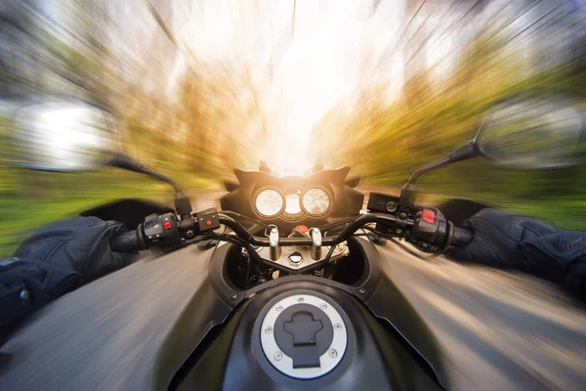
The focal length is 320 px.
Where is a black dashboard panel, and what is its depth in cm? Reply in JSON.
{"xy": [297, 187], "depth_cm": 79.4}
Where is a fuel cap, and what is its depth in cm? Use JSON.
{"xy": [304, 336], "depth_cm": 41.8}
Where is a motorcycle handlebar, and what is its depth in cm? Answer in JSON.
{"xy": [248, 237], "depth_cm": 61.2}
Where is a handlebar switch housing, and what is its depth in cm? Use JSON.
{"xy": [430, 228], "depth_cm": 57.4}
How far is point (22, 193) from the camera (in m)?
1.186
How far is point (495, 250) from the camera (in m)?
0.701
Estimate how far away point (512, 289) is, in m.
0.730
